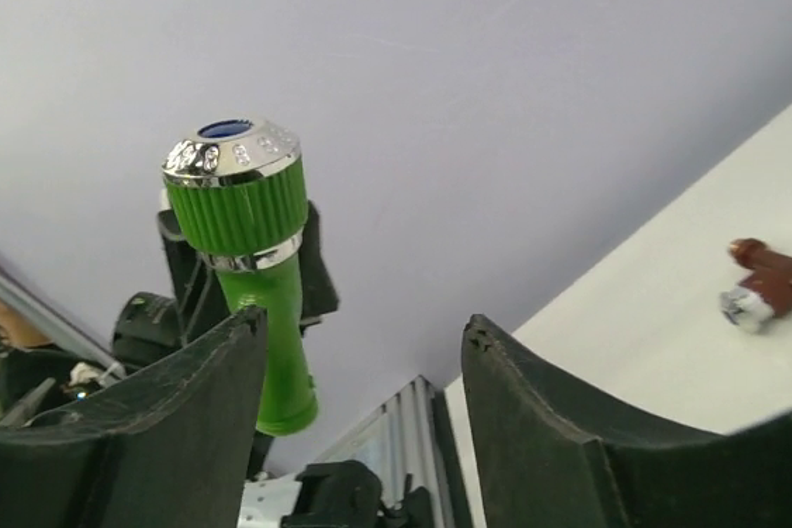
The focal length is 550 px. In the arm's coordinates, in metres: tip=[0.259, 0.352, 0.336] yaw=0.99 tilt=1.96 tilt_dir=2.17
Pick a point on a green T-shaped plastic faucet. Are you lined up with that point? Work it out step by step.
Green T-shaped plastic faucet: pixel (234, 179)
Where the gripper would land if lowered straight down: (361, 323)
Gap right in the picture ≈ 0.003 m
Gap up in the picture ≈ 0.002 m
Picture right, in the arm's axes = (cos(yaw), sin(yaw)) = (cos(0.99), sin(0.99)) = (0.549, 0.836)
Picture up, in the arm's axes = (-sin(yaw), cos(yaw)) = (-0.836, 0.549)
Move = gap right × picture right + gap up × picture up = 0.003 × (0.549, 0.836) + 0.002 × (-0.836, 0.549) = (0.000, 0.004) m
Target = tip + move = (0.259, 0.352) + (0.000, 0.004) = (0.259, 0.356) m
Distance to move = √(0.000² + 0.004²) = 0.004 m
Lined up (within 0.02 m)? 0.004 < 0.02, so yes
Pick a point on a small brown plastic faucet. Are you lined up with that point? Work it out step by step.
Small brown plastic faucet: pixel (781, 279)
Where the gripper would land if lowered straight down: (361, 323)
Gap right in the picture ≈ 0.175 m
Gap up in the picture ≈ 0.253 m
Picture right, in the arm's axes = (cos(yaw), sin(yaw)) = (cos(0.99), sin(0.99)) = (0.549, 0.836)
Picture up, in the arm's axes = (-sin(yaw), cos(yaw)) = (-0.836, 0.549)
Move = gap right × picture right + gap up × picture up = 0.175 × (0.549, 0.836) + 0.253 × (-0.836, 0.549) = (-0.115, 0.285) m
Target = tip + move = (0.259, 0.352) + (-0.115, 0.285) = (0.144, 0.637) m
Distance to move = √((-0.115)² + 0.285²) = 0.307 m
Lined up (within 0.02 m)? 0.307 ≥ 0.02, so no
